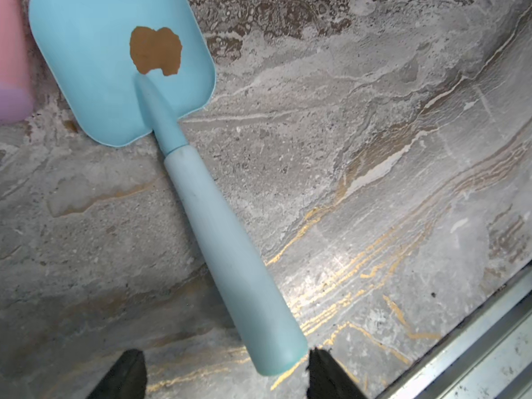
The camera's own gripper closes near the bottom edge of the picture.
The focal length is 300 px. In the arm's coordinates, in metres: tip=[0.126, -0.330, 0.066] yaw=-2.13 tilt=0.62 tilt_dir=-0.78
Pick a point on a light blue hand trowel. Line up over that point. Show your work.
Light blue hand trowel: pixel (225, 244)
Going straight down, the gripper lands at: (212, 323)
Error right in the image ≈ 0.004 m
Error up in the image ≈ 0.038 m
Image right, in the arm's axes = (cos(yaw), sin(yaw)) = (cos(-2.13), sin(-2.13)) = (-0.531, -0.848)
Image up, in the arm's axes = (-sin(yaw), cos(yaw)) = (0.848, -0.531)
Move = error right × image right + error up × image up = 0.004 × (-0.531, -0.848) + 0.038 × (0.848, -0.531) = (0.030, -0.024) m
Goal = tip + move = (0.126, -0.330) + (0.030, -0.024) = (0.156, -0.354) m
Length of the move = √(0.030² + (-0.024)²) = 0.038 m
Lined up before the move (within 0.02 m)? 0.038 ≥ 0.02, so no
